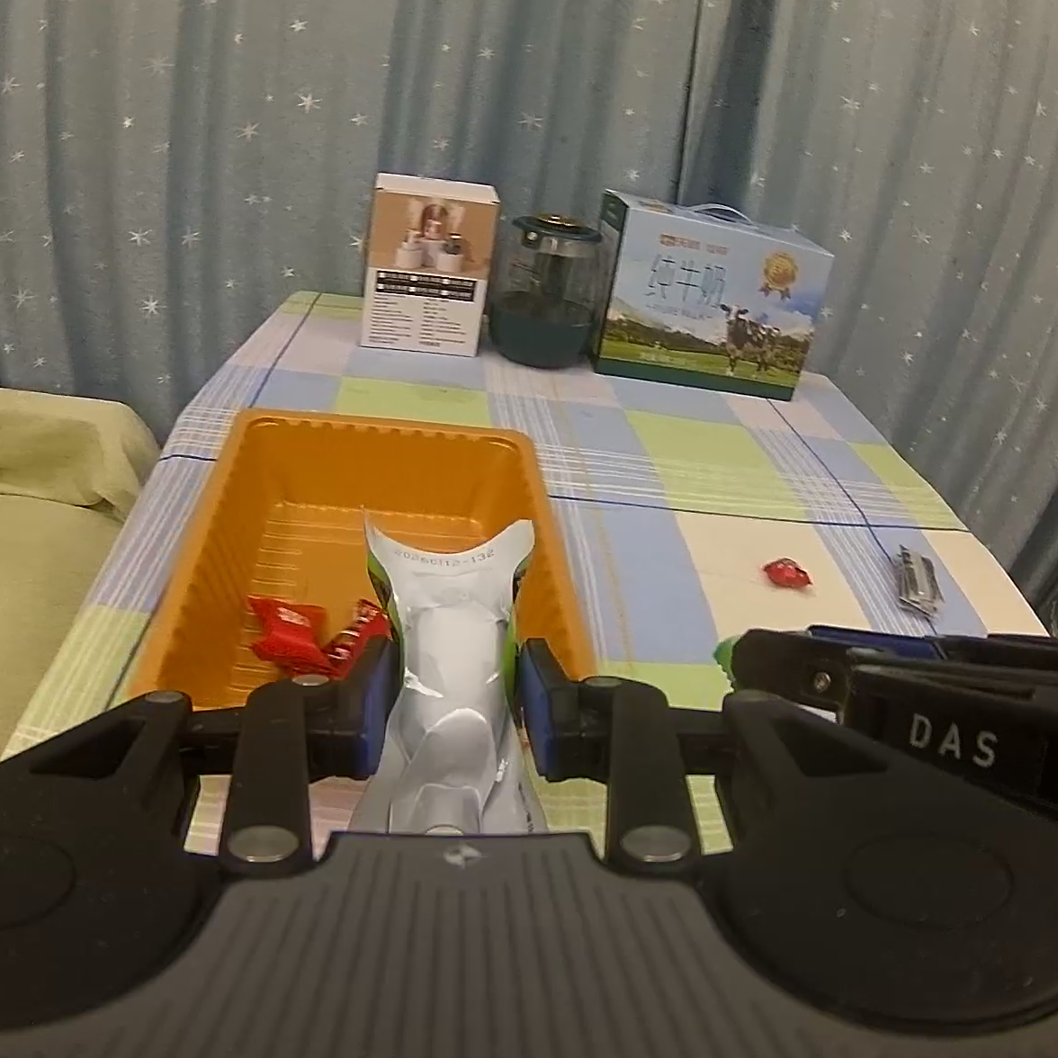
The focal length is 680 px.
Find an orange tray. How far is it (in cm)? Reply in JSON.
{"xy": [275, 525], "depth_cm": 47.2}
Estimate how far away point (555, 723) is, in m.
0.100
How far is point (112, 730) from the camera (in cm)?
8.2
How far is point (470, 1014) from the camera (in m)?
0.040
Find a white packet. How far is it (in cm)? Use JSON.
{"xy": [450, 769], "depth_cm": 11.9}
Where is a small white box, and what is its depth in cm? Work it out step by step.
Pixel: (430, 229)
Edge pixels: (367, 258), (488, 273)
Span in pixels = √((488 - 367)² + (273 - 258)²) = 122 px
True span ≈ 13.4 cm
Depth = focal length × true span / span in pixels = 680 × 13.4 / 122 = 74.7 cm
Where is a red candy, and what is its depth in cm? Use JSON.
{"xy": [784, 570], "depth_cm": 48.6}
